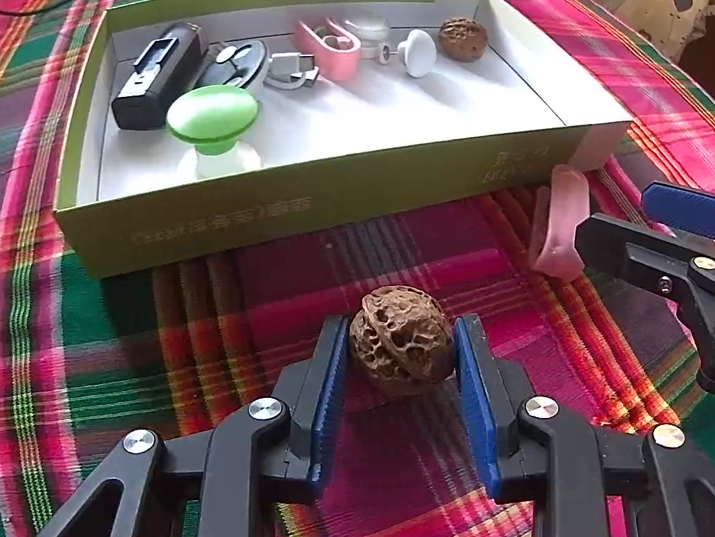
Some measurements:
- Is the walnut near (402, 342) too wide for fingers limited to a 6cm opening?
[1] Yes
[2] No
- [2] No
- To land on the walnut, should the pink clip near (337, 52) move up or down on screen?
[1] up
[2] down
- [2] down
- which way does the walnut move in the image to get to the box near (418, 162), up or down?
[1] up
[2] down
- [1] up
- To get to the pink clip, which way along the depth axis does the walnut move, closer to the camera or farther from it?
[1] farther
[2] closer
- [1] farther
